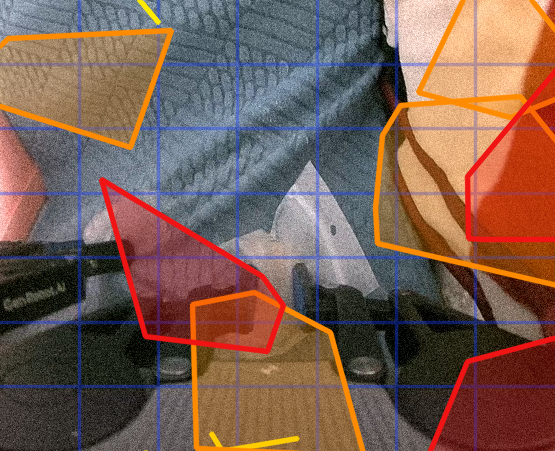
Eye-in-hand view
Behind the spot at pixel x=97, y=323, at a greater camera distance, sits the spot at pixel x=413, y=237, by 0.144 m.
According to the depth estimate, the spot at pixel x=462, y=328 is 0.070 m from the camera.
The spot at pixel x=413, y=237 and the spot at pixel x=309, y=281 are 0.130 m apart.
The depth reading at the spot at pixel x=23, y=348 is 0.051 m.
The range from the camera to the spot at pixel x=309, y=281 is 0.117 m.
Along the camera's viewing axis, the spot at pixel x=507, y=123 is 0.102 m out.
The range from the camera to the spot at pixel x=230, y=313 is 0.091 m.
